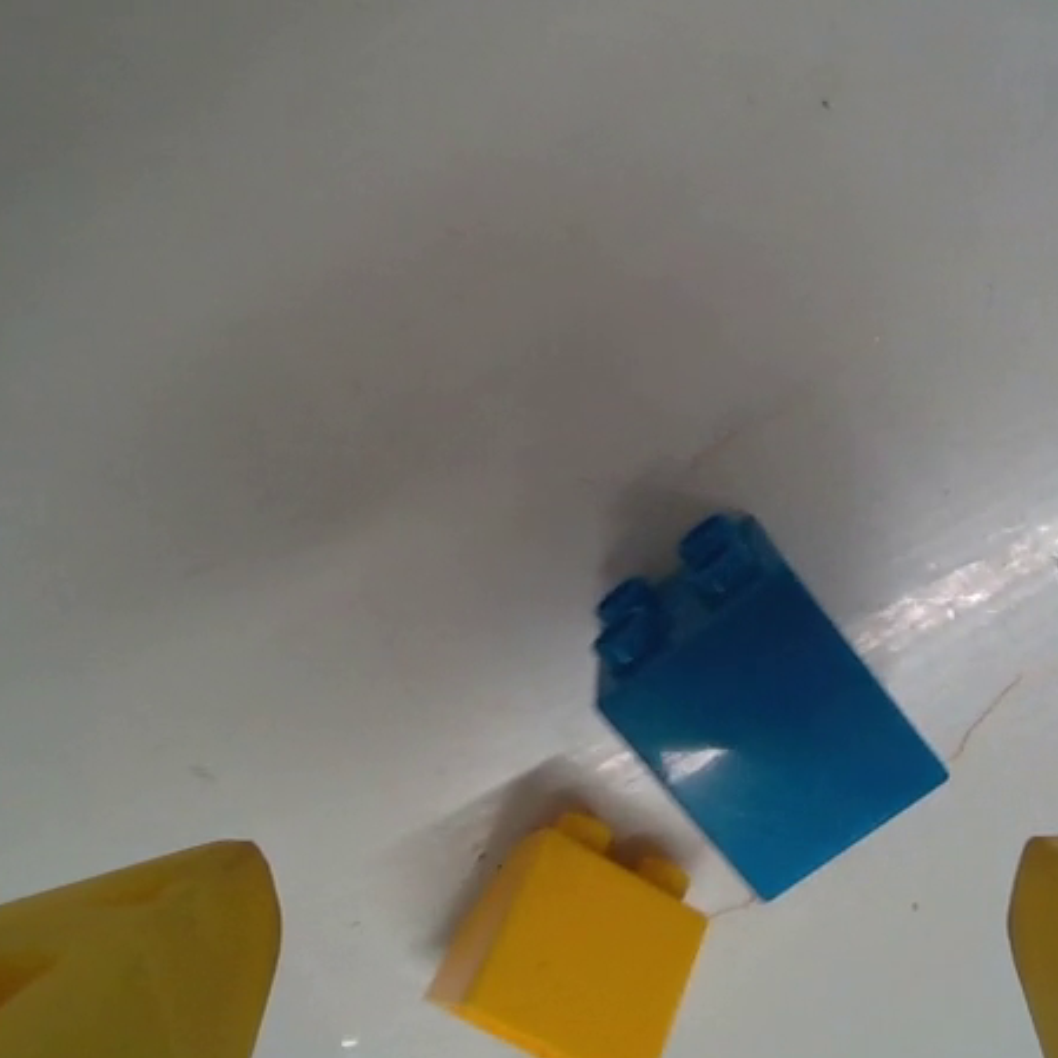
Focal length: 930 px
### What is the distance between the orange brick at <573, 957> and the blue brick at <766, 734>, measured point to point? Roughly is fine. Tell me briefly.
Around 0.05 metres, point to point.

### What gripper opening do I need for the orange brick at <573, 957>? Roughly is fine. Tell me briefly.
Roughly 0.04 metres.

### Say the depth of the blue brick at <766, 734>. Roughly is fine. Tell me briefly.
The camera is 0.12 metres from the blue brick at <766, 734>.

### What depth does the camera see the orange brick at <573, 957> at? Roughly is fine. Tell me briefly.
The camera is 0.14 metres from the orange brick at <573, 957>.

